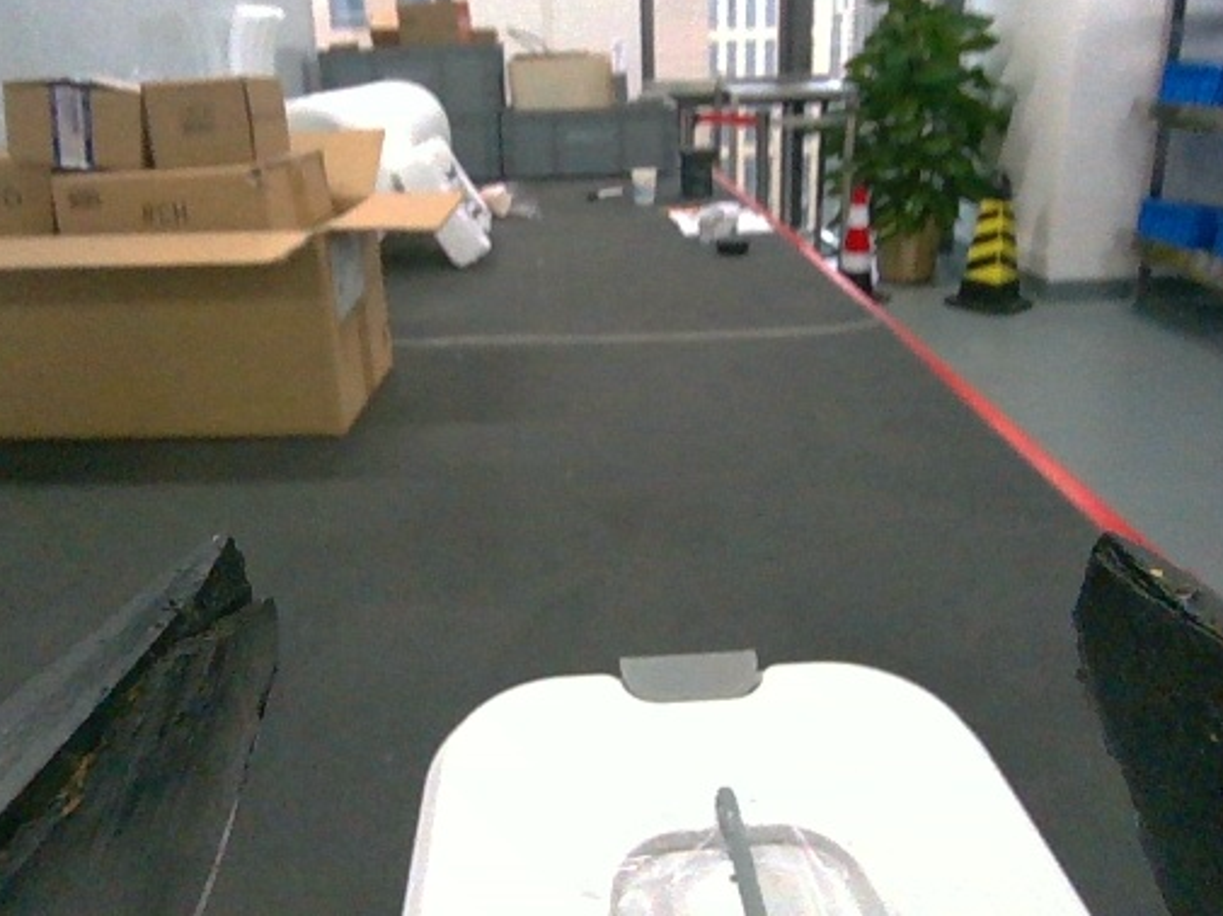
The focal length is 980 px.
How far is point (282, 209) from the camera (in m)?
1.119
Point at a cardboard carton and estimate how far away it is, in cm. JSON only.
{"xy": [8, 195], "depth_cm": 112.1}
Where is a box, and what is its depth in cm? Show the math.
Location: (66, 122)
Opposite edges: (6, 123), (141, 123)
Size in the image = 141 - 6 = 135 px
Real size ≈ 14.8 cm
Distance = focal length · real size / size in the image = 980 · 14.8 / 135 = 107.4 cm
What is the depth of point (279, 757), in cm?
64.3
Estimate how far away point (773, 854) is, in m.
0.358
